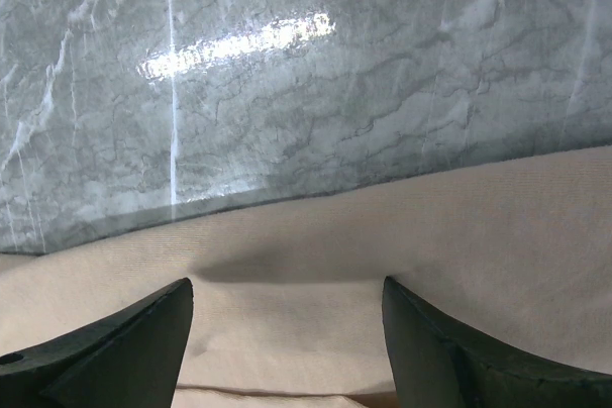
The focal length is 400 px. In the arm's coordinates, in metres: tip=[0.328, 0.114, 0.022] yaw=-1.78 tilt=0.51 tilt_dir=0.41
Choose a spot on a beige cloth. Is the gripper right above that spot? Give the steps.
Beige cloth: pixel (506, 244)
Where the gripper would land: (295, 274)
Error right in the image ≈ 0.073 m
Error up in the image ≈ 0.024 m
Image right, in the arm's axes = (cos(yaw), sin(yaw)) = (cos(-1.78), sin(-1.78)) = (-0.208, -0.978)
Image up, in the arm's axes = (-sin(yaw), cos(yaw)) = (0.978, -0.208)
Move = error right × image right + error up × image up = 0.073 × (-0.208, -0.978) + 0.024 × (0.978, -0.208) = (0.008, -0.076) m
New position = tip + move = (0.328, 0.114) + (0.008, -0.076) = (0.336, 0.038) m
Distance to move = √(0.008² + (-0.076)²) = 0.076 m
Lined up (within 0.02 m)? 0.076 ≥ 0.02, so no
